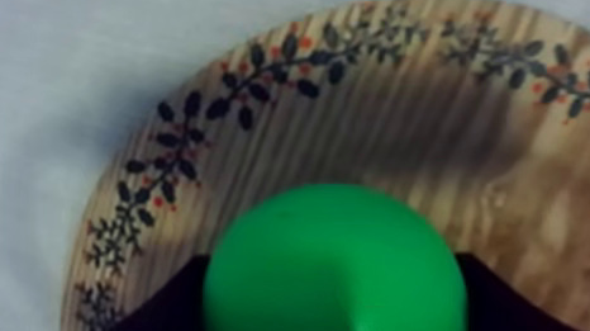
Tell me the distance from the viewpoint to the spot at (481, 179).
It's 178 millimeters away.
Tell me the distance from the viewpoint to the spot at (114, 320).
It's 194 millimeters away.
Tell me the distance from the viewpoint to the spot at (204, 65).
It's 187 millimeters away.
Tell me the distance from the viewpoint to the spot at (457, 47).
It's 171 millimeters away.
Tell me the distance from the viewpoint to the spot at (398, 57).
It's 175 millimeters away.
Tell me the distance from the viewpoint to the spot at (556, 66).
It's 166 millimeters away.
